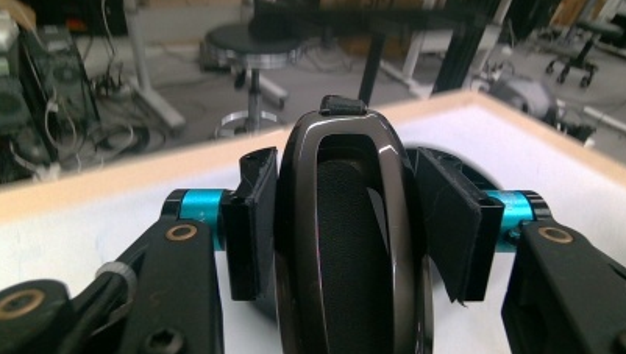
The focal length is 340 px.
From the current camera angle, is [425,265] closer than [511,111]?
Yes

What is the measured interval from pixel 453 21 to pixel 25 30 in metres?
1.69

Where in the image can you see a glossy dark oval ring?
[353, 244]

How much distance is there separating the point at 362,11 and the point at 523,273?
0.22 meters

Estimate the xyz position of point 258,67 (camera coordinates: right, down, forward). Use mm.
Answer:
(-168, -338, 1043)

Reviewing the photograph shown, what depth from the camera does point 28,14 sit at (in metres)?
1.85

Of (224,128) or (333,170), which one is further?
(224,128)

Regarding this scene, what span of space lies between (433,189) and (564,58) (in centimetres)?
399.5

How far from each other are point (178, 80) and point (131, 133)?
571mm

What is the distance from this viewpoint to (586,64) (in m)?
2.93

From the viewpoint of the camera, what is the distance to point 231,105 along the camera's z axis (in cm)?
177.3

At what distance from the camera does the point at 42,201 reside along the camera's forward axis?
31.7cm

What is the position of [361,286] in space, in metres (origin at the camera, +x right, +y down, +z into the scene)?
(0.013, 0.029, 0.090)

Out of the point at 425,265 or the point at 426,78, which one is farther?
the point at 426,78

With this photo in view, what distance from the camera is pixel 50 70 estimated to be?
1257 millimetres

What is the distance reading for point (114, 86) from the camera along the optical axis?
1.73m

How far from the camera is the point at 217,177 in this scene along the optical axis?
1.225ft

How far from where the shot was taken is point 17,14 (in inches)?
69.69
